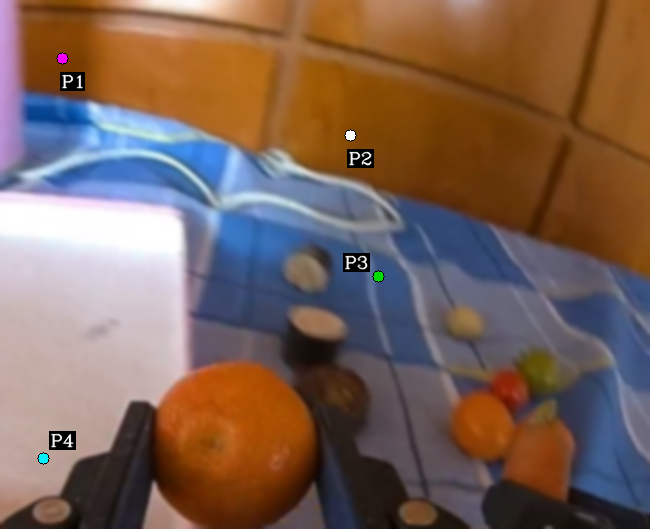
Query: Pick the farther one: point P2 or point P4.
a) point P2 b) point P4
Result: a
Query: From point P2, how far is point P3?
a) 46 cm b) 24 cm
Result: b
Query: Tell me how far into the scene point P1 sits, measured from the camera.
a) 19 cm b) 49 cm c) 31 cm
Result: b
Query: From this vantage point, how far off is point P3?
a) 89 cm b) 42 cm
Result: b
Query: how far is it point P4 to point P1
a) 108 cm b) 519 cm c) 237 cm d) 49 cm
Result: d
